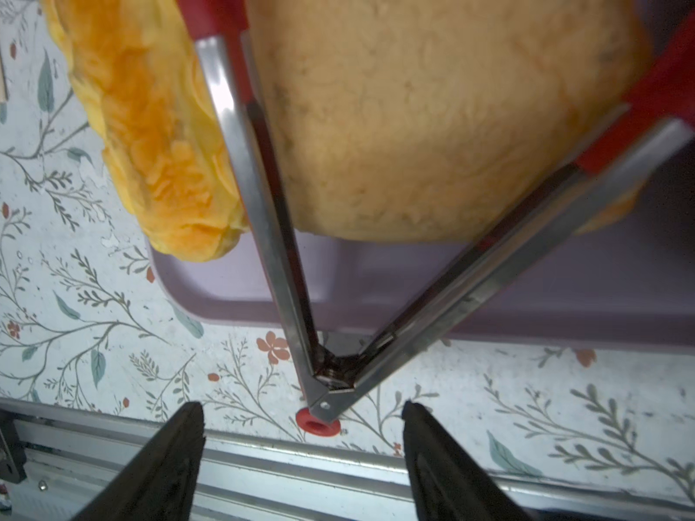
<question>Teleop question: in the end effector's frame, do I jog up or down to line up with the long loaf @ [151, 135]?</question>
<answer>up</answer>
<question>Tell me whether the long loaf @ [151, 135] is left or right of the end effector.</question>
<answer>left</answer>
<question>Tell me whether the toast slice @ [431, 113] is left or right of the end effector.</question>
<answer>right</answer>
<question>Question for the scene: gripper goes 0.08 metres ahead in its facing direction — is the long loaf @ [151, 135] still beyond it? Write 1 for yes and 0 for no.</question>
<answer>0</answer>
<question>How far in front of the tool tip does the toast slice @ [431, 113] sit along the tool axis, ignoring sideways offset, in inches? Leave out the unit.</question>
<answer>0.6</answer>
